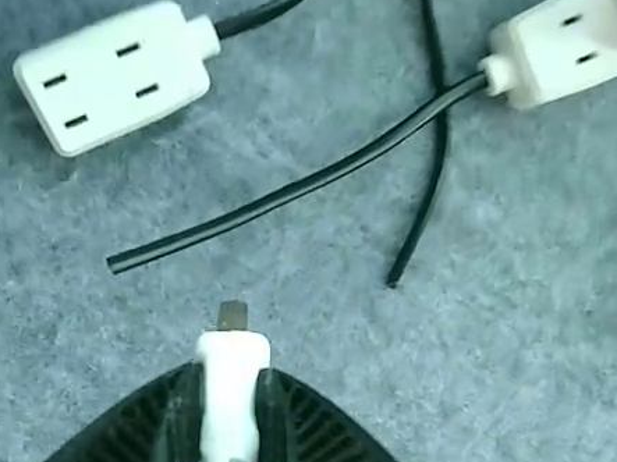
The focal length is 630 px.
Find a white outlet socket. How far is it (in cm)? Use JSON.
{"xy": [116, 74], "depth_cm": 16.8}
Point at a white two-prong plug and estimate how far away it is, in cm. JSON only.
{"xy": [231, 404], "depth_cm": 12.1}
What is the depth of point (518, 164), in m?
0.21
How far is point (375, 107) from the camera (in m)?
0.20
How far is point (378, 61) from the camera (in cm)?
20.0
